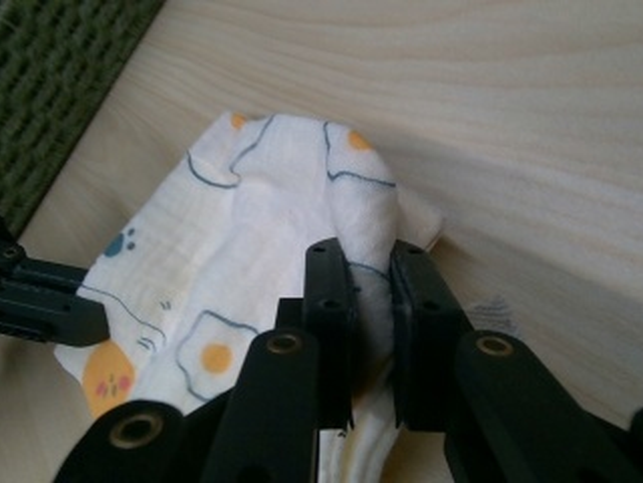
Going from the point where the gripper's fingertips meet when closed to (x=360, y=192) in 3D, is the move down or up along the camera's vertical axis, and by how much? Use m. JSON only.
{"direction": "up", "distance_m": 0.018}

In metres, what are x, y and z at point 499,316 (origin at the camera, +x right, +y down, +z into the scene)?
(0.046, 0.020, 0.114)

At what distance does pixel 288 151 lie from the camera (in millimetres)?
142

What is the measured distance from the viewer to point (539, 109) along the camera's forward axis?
0.422 ft

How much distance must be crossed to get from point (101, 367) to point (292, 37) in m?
0.169

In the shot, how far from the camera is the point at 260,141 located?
157 millimetres

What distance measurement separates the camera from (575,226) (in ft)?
0.373

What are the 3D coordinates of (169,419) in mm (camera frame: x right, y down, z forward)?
(-19, 23, 55)

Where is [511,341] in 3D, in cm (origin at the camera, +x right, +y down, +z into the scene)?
(3.1, 1.6, 7.1)

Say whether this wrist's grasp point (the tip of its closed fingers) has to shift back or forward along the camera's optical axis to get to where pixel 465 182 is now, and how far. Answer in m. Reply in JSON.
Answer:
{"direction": "forward", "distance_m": 0.023}

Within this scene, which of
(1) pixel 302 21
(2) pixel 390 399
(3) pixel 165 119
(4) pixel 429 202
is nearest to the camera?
(2) pixel 390 399

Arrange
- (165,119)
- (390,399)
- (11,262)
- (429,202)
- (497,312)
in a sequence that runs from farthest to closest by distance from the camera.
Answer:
(165,119), (11,262), (429,202), (497,312), (390,399)

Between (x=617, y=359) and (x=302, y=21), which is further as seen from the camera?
(x=302, y=21)

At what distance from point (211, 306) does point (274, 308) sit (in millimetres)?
29

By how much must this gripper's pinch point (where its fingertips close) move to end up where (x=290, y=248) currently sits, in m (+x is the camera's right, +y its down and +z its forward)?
(-0.017, -0.004, 0.013)

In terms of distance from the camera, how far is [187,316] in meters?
0.150

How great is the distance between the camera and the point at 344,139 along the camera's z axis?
12.0cm

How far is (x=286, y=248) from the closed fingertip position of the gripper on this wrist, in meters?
0.024

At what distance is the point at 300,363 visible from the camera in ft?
0.213

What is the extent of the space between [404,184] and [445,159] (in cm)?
1.5

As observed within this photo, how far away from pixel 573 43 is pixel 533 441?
0.406 feet

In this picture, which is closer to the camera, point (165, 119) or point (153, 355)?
point (153, 355)

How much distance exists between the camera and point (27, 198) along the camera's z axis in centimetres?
31.1

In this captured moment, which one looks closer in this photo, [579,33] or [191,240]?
[579,33]

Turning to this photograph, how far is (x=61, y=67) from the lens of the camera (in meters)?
0.288

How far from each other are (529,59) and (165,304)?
5.95 inches

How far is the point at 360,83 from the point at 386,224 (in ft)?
0.312
